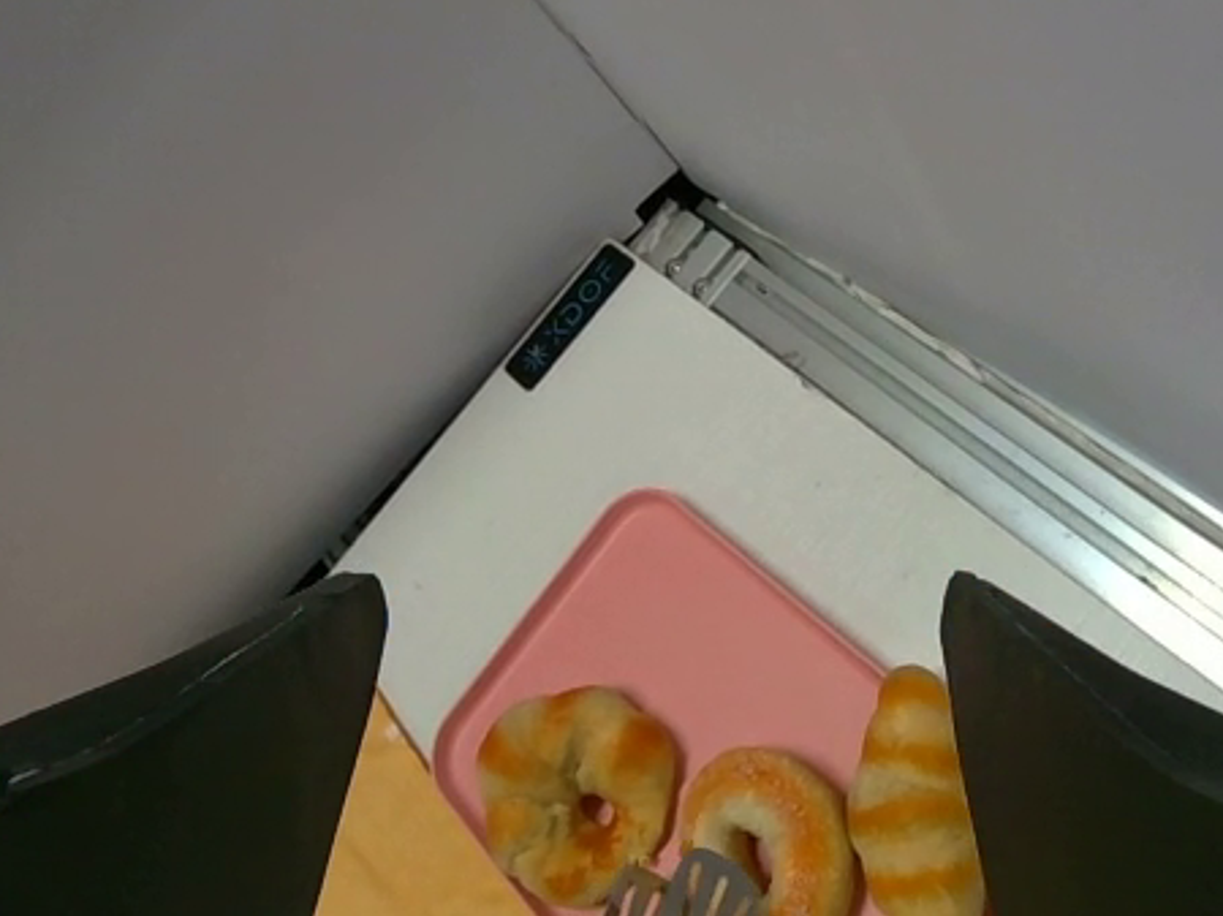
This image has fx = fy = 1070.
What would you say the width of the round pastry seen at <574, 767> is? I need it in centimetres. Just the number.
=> 10.2
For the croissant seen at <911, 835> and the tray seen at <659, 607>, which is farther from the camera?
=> tray
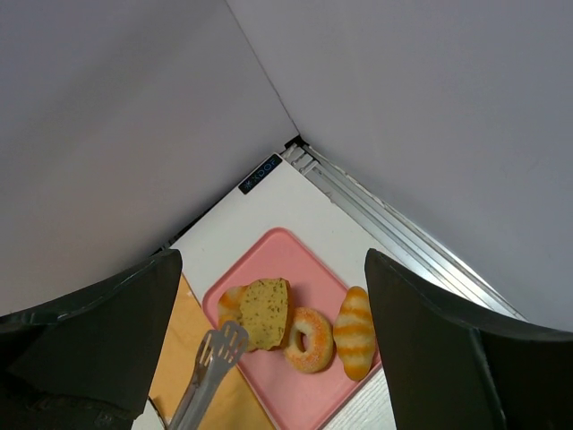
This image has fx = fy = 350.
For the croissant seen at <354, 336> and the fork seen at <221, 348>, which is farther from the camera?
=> croissant
